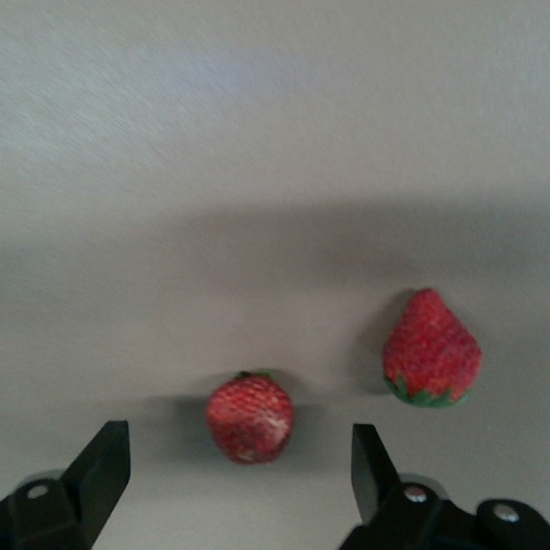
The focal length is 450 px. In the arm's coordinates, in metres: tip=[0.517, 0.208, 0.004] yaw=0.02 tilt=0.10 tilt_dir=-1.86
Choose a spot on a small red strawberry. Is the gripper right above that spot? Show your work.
Small red strawberry: at (432, 355)
Spot straight below the gripper: (244, 438)
Offset right in the image ≈ 0.062 m
Offset up in the image ≈ 0.039 m
Image right, in the arm's axes = (cos(yaw), sin(yaw)) = (cos(0.02), sin(0.02)) = (1.000, 0.020)
Image up, in the arm's axes = (-sin(yaw), cos(yaw)) = (-0.020, 1.000)
Move = offset right * image right + offset up * image up = 0.062 * (1.000, 0.020) + 0.039 * (-0.020, 1.000) = (0.061, 0.040) m
New position = tip + move = (0.517, 0.208) + (0.061, 0.040) = (0.578, 0.248) m
Length of the move = sqrt(0.061^2 + 0.040^2) = 0.073 m
Lined up (within 0.02 m)? 0.073 >= 0.02, so no
